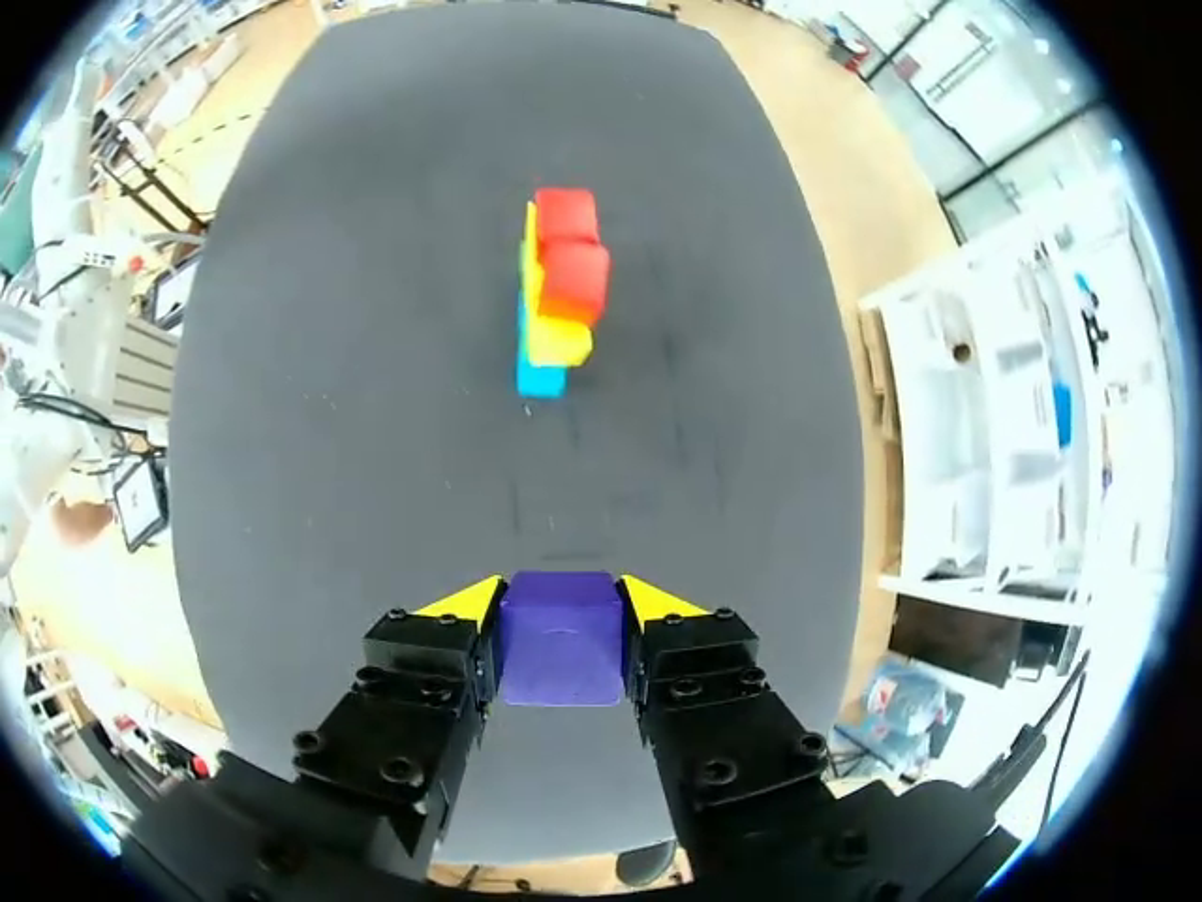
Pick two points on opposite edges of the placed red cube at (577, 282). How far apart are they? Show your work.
Actual span: about 2.8 cm
Opposite edges: (544, 279), (606, 286)
Span in the image = sqrt((606 - 544)^2 + (286 - 279)^2) = 62 px
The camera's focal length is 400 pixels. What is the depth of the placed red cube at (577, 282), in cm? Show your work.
Depth = focal length * actual span / span in the image = 400 * 2.8 / 62 = 18.1 cm
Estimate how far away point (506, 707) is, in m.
0.256
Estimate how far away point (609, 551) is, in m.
0.281
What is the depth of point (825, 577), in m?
0.313
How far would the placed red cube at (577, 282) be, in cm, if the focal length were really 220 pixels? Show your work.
Depth = focal length * actual span / span in the image = 220 * 2.8 / 62 = 9.9 cm
